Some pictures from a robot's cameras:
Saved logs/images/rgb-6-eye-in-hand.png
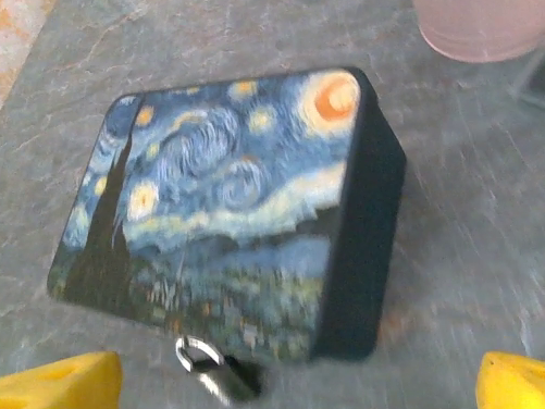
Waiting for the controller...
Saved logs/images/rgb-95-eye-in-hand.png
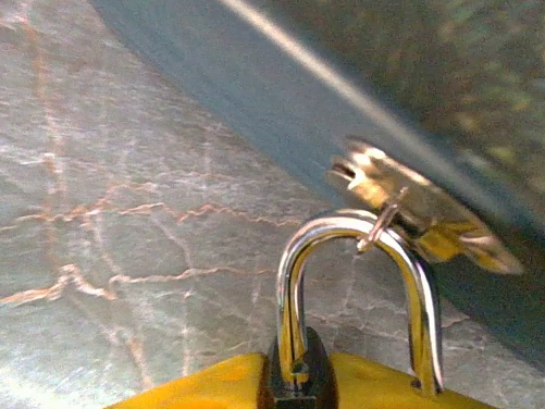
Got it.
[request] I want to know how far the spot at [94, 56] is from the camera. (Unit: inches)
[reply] The depth is 4.4 inches.
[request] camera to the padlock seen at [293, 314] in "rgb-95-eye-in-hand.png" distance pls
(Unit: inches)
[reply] Around 3.0 inches.
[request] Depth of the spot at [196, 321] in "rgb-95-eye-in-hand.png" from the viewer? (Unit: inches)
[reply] About 4.1 inches.
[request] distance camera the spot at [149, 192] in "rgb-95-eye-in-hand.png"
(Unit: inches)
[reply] 4.2 inches or so.
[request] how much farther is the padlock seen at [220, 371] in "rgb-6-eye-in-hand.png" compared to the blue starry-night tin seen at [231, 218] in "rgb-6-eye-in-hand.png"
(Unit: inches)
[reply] By about 1.2 inches.
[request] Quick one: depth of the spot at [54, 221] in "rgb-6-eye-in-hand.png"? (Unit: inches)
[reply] The depth is 15.7 inches.
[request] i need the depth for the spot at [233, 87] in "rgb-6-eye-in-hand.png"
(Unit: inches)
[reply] It's about 8.6 inches away.
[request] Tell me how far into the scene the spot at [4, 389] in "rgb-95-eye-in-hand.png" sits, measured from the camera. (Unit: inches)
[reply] Estimated at 4.1 inches.
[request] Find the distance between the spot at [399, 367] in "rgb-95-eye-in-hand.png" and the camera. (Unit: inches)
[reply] I'd say 4.1 inches.
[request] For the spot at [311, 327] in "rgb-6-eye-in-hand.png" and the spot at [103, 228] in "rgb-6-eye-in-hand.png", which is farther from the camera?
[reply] That's the spot at [103, 228] in "rgb-6-eye-in-hand.png".
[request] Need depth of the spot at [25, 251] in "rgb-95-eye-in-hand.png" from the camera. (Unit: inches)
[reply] Roughly 4.2 inches.
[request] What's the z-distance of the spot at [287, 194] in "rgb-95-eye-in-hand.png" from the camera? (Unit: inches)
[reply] I'd estimate 4.2 inches.
